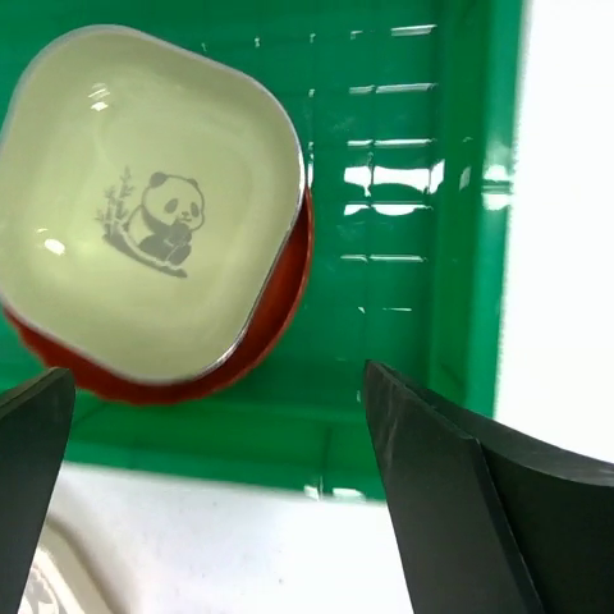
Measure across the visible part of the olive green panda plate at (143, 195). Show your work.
Physical size ≈ 14.2 cm
Edge pixels: (68, 347), (200, 57)
Size in pixels = √((200 - 68)² + (347 - 57)²) = 319 px
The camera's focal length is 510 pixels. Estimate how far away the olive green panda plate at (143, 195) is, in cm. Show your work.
Distance = focal length · physical size / size in pixels = 510 · 14.2 / 319 = 22.7 cm
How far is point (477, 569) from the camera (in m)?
0.080
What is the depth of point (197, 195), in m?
0.238
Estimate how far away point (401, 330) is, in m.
0.249
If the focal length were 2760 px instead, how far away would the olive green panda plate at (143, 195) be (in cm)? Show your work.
Distance = focal length · physical size / size in pixels = 2760 · 14.2 / 319 = 122.9 cm
